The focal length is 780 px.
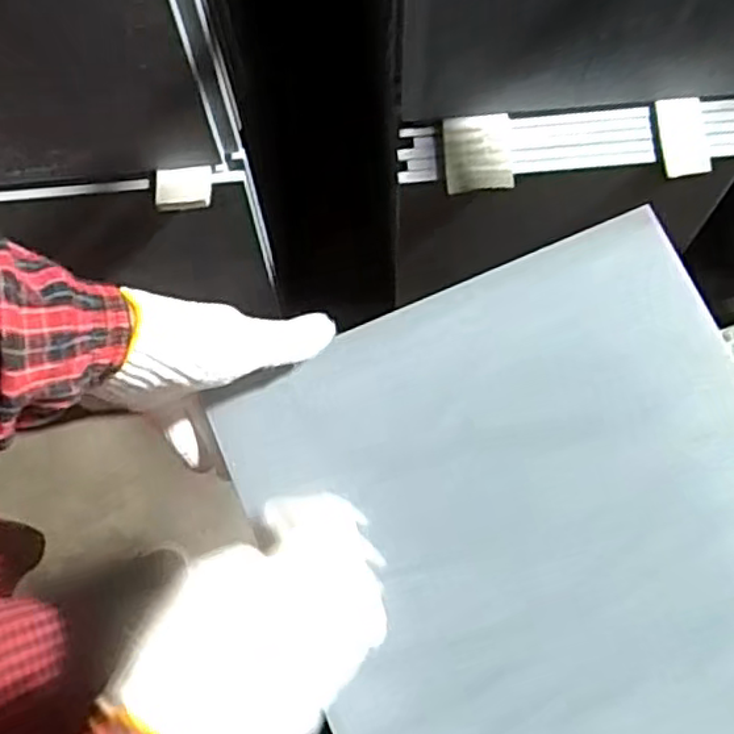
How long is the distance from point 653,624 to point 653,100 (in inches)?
17.67

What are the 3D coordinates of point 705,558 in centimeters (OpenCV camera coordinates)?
(19.3, 10.9, 44.5)

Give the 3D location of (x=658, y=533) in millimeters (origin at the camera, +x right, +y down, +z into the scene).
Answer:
(167, 96, 448)

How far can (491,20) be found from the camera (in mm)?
573

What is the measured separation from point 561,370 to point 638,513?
0.09 metres

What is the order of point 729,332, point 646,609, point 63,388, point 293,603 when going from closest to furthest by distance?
point 63,388
point 293,603
point 646,609
point 729,332

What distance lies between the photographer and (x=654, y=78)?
0.64 meters

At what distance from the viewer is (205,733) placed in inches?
13.60

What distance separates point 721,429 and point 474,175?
0.30 metres

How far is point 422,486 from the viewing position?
45.5 cm

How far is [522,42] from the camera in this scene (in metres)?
0.59

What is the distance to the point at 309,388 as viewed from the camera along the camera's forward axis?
46.9 centimetres

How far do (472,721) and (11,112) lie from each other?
0.52 m

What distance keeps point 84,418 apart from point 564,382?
31.70 inches

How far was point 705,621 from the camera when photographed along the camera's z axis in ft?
1.44

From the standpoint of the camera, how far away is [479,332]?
0.47m

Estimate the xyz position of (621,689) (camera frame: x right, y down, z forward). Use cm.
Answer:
(14.1, 17.9, 43.1)

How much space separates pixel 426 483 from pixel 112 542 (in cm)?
71.2

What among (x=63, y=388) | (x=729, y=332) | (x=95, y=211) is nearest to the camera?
(x=63, y=388)

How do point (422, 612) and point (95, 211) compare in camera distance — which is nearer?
point (422, 612)

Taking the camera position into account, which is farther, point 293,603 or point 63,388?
point 293,603

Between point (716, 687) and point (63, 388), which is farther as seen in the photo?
point (716, 687)

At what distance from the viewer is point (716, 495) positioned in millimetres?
452
